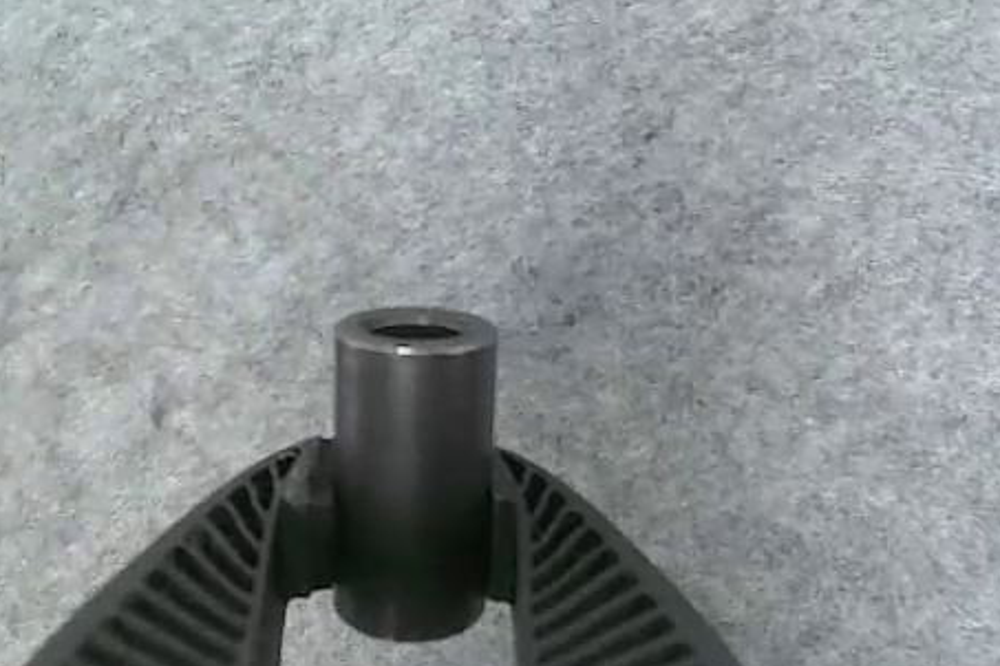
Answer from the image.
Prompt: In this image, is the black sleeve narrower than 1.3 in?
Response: Yes

